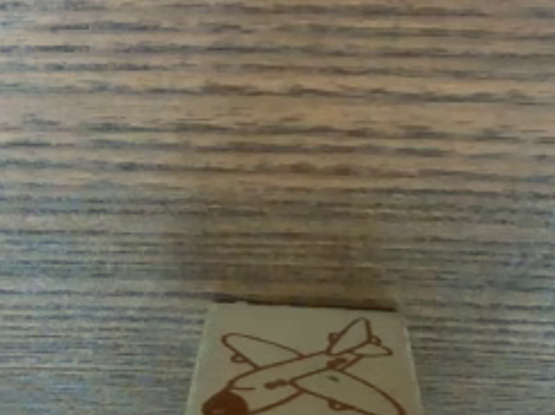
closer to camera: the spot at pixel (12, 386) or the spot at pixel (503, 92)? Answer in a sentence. The closer one is the spot at pixel (503, 92).
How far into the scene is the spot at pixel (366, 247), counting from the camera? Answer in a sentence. Its depth is about 11.1 cm.
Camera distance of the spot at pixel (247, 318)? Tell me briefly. Roughly 11.1 cm.
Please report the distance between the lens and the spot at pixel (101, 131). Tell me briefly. Somewhere near 10.5 cm.
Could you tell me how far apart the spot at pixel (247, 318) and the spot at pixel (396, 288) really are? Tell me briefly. approx 2.3 cm
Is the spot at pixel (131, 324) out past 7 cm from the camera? Yes.
